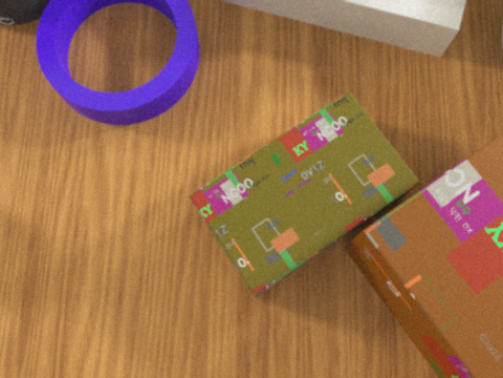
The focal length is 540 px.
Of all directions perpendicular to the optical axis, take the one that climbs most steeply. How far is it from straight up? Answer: 76 degrees
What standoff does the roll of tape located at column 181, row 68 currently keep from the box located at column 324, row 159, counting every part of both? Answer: 6.4 cm
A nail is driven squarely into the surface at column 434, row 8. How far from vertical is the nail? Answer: 0 degrees
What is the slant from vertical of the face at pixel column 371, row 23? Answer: 0 degrees
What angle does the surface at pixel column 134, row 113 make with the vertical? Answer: 0 degrees
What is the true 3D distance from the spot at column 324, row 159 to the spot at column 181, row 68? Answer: 10.3 cm
